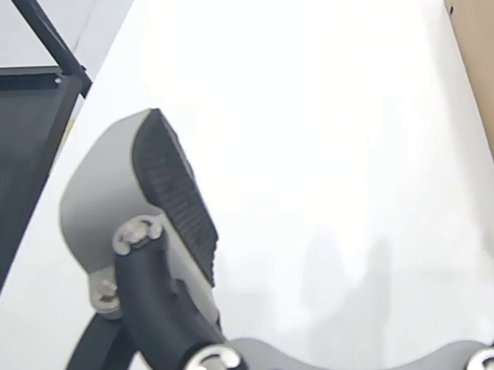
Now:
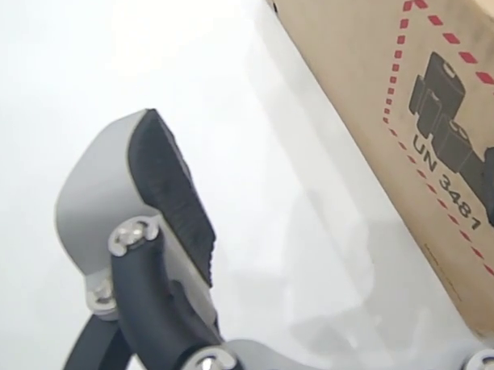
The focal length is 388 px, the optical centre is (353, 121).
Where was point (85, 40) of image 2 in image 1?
[299, 39]
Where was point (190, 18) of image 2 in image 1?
[382, 33]
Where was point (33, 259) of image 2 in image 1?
[281, 204]
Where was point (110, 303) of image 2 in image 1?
on the gripper
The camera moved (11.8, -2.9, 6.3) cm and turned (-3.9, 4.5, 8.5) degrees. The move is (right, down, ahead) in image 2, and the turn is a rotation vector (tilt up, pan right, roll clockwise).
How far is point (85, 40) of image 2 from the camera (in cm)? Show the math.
In image 1: (299, 39)
Lens distortion: too large to triangulate
Estimated depth: about 29.4 cm
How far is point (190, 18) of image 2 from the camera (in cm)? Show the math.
In image 1: (382, 33)
Lens distortion: small
Corrected for the turn = (382, 33) rotated by (3.9, -4.5, -8.5) degrees = (336, 4)
Shift in x = 336 - 190 = 146 px
Pixels from centre = 336 - 353 = -17 px
Depth = (focal length * move right - pixels from centre * move ahead) / shift = (388 * 11.8 - (-17) * 6.3) / 146 = (4578.4 - (-107.1)) / 146 = 4685.5 / 146 = 32.1 cm
